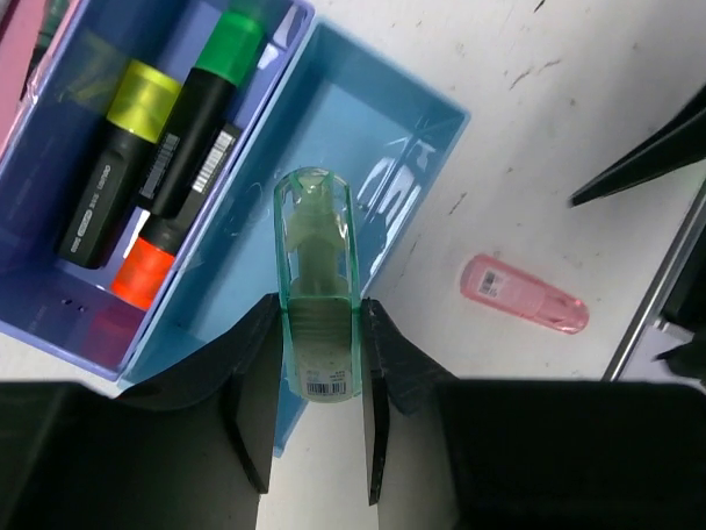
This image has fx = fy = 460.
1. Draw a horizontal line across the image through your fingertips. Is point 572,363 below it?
Yes.
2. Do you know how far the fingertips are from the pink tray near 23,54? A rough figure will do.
Approximately 0.20 m.
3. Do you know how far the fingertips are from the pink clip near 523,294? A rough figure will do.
Approximately 0.16 m.
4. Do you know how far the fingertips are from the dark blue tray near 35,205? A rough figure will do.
Approximately 0.14 m.
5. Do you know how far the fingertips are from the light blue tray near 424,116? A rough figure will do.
Approximately 0.12 m.
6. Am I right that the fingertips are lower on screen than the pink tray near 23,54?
Yes.
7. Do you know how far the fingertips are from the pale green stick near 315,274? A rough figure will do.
Approximately 0.02 m.
